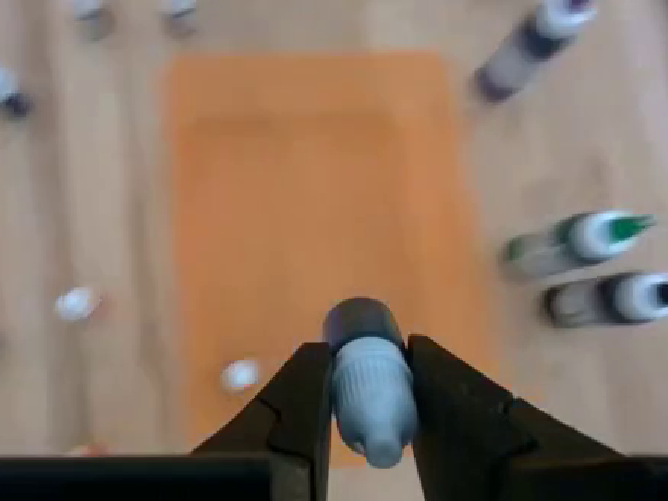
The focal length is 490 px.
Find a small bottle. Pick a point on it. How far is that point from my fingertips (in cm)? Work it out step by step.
Where the fingertips would meet: at (368, 353), depth ≈ 10.9 cm
Small bottle: at (629, 298), depth ≈ 29.7 cm
Ahead = object depth − fingertip depth = 29.7 − 10.9 = 18.8 cm
Right of the fingertips ≈ 17.8 cm
Down from the fingertips ≈ -0.1 cm
Total distance = √(ahead² + right² + down²) = √(18.8² + 17.8² + (-0.1)²) = 25.9 cm
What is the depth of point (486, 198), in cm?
38.8
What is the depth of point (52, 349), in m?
0.311
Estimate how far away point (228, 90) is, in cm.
35.7
